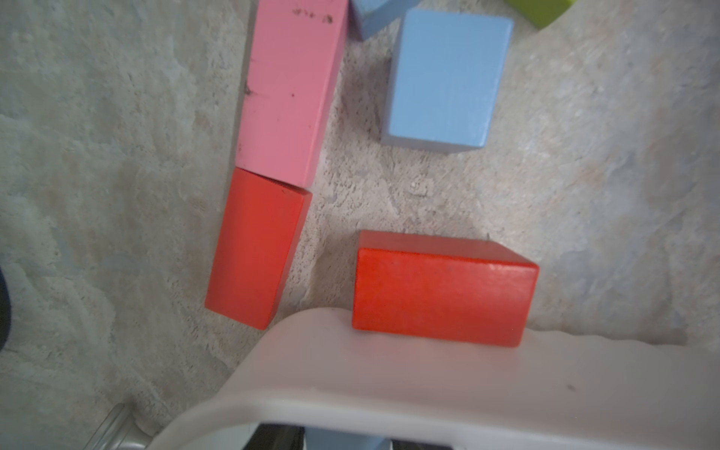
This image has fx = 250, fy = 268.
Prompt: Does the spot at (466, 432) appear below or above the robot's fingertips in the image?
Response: Below

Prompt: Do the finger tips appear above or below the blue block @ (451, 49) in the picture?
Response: Below

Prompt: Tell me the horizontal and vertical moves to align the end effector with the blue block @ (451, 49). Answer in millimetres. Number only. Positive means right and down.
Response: (+28, -100)

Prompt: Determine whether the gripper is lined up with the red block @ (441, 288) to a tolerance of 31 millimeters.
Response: No

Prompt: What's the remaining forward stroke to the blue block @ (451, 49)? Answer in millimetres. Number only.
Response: 21

